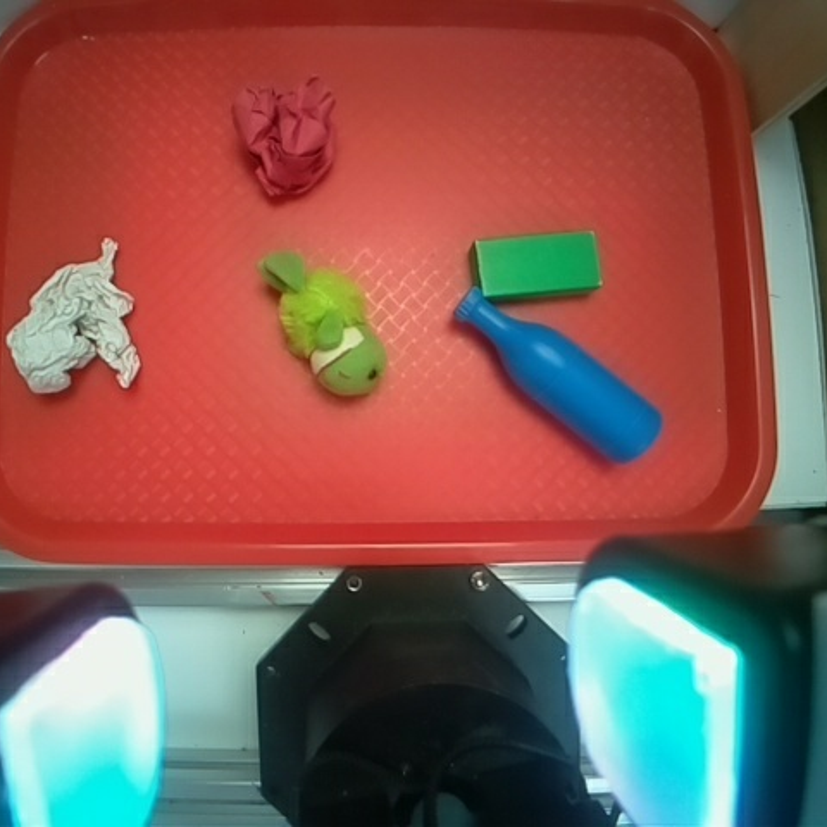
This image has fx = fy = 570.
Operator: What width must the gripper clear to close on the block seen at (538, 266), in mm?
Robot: Around 31 millimetres
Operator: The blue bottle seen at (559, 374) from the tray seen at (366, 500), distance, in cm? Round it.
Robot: Around 11 centimetres
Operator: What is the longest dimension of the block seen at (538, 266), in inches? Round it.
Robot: Around 2 inches
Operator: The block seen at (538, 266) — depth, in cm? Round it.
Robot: Around 27 centimetres
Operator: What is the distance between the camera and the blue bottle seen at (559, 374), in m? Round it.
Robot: Around 0.26 metres
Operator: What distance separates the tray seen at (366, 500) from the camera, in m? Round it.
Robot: Around 0.28 metres
